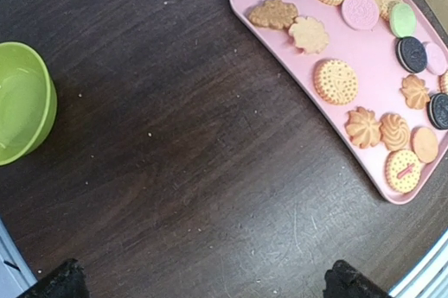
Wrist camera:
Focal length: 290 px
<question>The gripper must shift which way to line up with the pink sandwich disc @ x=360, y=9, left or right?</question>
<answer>right</answer>
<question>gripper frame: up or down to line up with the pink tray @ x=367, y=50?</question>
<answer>up</answer>
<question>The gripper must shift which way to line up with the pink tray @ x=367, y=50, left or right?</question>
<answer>right</answer>
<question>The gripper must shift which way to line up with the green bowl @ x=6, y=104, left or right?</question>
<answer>left</answer>
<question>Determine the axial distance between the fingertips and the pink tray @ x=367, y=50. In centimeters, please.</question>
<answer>23.7 centimeters</answer>
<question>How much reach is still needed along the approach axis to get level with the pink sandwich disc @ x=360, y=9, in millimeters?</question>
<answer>248 millimeters</answer>
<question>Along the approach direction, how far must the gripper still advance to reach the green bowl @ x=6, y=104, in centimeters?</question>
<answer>17.7 centimeters</answer>
